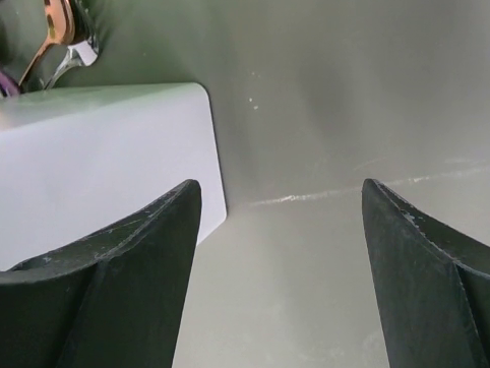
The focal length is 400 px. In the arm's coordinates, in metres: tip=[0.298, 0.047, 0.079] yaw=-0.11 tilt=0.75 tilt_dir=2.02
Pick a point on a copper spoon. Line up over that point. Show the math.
Copper spoon: pixel (61, 31)
Where the gripper would land: (339, 142)
Error right in the picture ≈ -0.184 m
Error up in the picture ≈ 0.055 m
Picture right, in the arm's axes = (cos(yaw), sin(yaw)) = (cos(-0.11), sin(-0.11)) = (0.994, -0.110)
Picture up, in the arm's axes = (-sin(yaw), cos(yaw)) = (0.110, 0.994)
Move = error right * picture right + error up * picture up = -0.184 * (0.994, -0.110) + 0.055 * (0.110, 0.994) = (-0.177, 0.075) m
Target = tip + move = (0.298, 0.047) + (-0.177, 0.075) = (0.121, 0.122) m
Distance to move = sqrt((-0.177)^2 + 0.075^2) = 0.192 m
Lined up before moving (within 0.02 m)? 0.192 >= 0.02, so no
